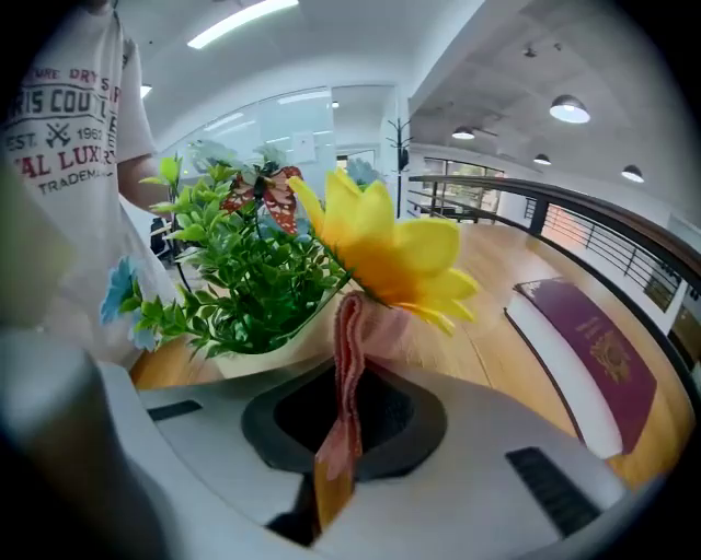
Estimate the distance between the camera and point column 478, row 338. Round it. 16 cm
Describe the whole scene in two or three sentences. A potted arrangement of green leaves with artificial-looking flowers and a butterfly decoration sits on a wooden table, with a large yellow flower in front of the gripper. A thick maroon book lies to the right, and a person in a printed white T-shirt stands on the left. Behind them is a bright indoor space with white walls, dark railings and hanging lamps.
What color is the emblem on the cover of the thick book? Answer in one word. Gold
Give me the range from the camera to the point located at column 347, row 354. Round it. 8 cm
